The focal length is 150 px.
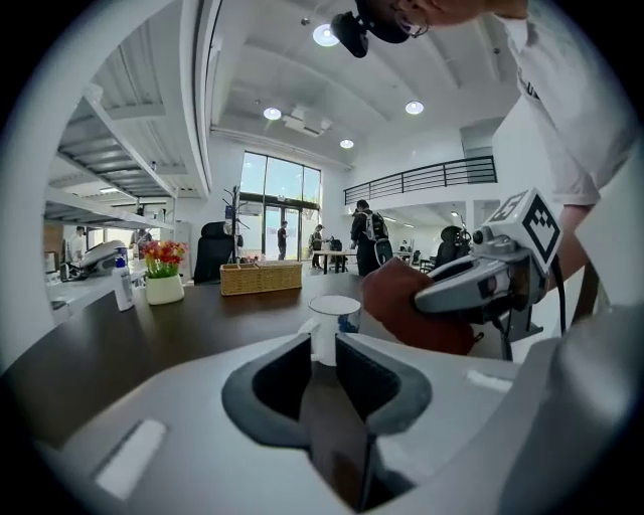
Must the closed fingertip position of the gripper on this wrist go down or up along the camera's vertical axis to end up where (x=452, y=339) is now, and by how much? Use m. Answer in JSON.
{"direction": "down", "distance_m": 0.027}

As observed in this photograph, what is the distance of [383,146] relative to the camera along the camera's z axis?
15.288 feet

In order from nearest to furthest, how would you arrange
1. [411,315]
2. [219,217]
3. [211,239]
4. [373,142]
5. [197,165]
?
[411,315] < [211,239] < [197,165] < [219,217] < [373,142]

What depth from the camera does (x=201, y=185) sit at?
295.6 cm

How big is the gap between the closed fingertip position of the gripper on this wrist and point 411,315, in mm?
89

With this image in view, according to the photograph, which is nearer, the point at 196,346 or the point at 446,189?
the point at 196,346

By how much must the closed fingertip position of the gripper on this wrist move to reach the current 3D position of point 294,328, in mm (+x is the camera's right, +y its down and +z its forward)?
(-72, 104, 205)

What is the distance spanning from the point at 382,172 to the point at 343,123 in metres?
2.22

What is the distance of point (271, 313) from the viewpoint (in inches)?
14.90

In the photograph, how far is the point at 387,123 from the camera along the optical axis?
381.3 centimetres

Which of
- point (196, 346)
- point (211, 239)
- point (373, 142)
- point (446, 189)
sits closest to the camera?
point (196, 346)

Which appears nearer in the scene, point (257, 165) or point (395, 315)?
point (395, 315)

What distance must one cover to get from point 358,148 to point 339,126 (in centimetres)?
154.2

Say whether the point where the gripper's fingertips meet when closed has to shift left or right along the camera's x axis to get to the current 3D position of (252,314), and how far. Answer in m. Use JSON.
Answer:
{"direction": "left", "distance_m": 0.194}

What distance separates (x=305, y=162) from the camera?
559.3 centimetres

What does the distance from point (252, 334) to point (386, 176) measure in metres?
5.92

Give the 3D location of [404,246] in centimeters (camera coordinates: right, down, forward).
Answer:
(318.2, -42.6, 554.1)

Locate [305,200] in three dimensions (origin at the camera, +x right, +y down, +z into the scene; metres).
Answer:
(-0.726, -2.339, 5.939)

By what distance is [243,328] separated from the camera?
29.0 centimetres

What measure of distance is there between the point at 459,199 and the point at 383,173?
8.997 feet

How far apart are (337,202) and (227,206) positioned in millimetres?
4289

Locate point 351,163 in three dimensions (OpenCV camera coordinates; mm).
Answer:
(1265, -4198, 6030)

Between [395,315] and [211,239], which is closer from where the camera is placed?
[395,315]

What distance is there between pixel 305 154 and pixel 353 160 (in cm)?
217.5

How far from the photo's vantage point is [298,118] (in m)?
3.69

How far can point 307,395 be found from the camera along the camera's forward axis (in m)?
0.15

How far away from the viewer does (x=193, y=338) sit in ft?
0.72
